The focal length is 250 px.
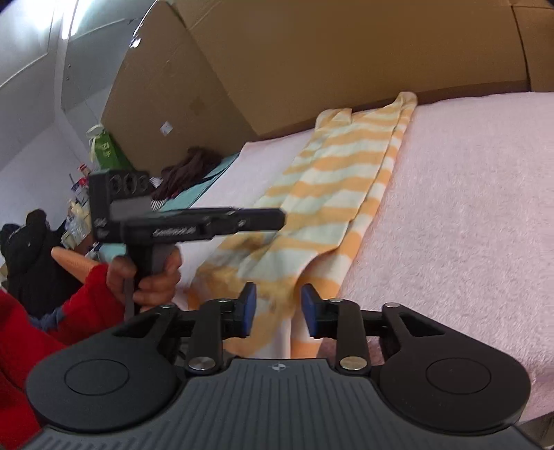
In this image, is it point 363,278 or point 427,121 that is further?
point 427,121

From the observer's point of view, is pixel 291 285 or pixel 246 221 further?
pixel 246 221

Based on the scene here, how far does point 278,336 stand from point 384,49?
456 mm

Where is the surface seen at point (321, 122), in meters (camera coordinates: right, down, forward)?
(0.085, -0.199, 0.482)

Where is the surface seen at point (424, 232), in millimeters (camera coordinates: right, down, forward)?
(115, 9, 178)

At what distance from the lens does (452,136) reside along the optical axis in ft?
0.819

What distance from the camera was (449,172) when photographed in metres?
0.211

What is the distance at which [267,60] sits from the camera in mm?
465

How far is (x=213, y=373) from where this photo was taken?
0.161 feet

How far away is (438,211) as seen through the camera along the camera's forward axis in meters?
0.185

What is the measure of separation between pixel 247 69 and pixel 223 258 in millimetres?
452

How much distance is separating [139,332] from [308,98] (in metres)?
0.535

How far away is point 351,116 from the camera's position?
0.446m

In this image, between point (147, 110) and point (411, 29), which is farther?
point (147, 110)

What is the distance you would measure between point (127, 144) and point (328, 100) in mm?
1057

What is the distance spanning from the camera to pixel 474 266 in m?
0.131

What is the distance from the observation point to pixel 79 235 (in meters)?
1.167
